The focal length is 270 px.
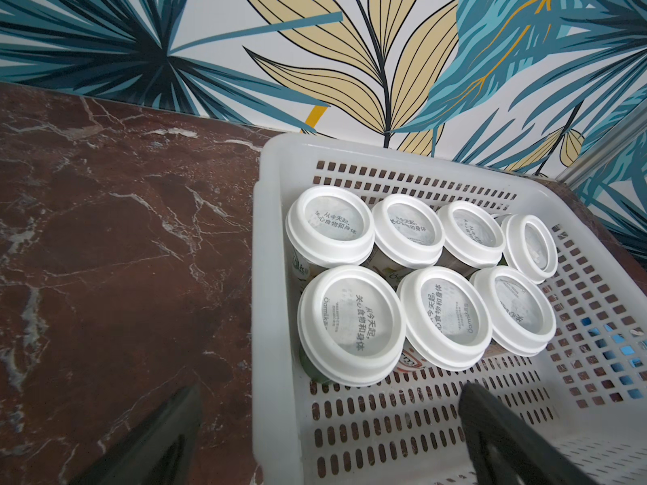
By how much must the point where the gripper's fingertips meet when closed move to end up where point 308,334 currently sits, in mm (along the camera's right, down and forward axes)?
(-11, 1, 67)

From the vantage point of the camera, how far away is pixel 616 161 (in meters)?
0.60

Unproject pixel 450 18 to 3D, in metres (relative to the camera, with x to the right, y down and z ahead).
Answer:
(0.175, -0.289, 0.370)

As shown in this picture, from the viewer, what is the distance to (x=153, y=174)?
0.29 metres

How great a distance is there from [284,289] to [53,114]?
0.35 meters

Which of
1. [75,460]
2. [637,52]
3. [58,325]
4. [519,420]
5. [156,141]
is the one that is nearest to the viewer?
[519,420]

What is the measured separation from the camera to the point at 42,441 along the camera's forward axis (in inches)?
6.35

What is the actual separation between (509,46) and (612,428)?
476mm

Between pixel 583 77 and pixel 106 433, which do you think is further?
pixel 583 77

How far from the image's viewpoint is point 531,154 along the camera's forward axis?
607 millimetres

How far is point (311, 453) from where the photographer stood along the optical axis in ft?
0.62

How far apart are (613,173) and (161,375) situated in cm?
91.6

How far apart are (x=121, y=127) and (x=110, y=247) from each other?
0.16 meters

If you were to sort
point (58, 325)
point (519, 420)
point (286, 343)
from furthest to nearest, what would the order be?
point (58, 325)
point (286, 343)
point (519, 420)

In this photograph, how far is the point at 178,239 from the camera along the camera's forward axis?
0.26 m

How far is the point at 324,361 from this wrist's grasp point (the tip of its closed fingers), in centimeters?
6.4

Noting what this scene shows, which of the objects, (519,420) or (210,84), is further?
(210,84)

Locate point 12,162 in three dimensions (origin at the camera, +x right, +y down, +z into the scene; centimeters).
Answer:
(-28.4, -6.9, 25.4)

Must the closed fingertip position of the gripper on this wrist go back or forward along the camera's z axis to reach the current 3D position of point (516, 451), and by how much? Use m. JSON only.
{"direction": "back", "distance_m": 0.028}

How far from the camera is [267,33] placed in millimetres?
342

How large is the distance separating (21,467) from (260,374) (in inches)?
6.19

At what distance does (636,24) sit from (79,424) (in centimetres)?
82.6

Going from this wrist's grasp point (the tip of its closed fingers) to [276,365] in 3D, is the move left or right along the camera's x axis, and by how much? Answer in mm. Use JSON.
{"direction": "left", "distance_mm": 23}

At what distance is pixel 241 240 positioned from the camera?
0.28 m

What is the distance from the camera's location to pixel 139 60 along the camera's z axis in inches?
13.30

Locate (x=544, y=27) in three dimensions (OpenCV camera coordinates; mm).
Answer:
(337, -306, 403)

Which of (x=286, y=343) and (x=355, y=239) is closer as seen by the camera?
(x=286, y=343)
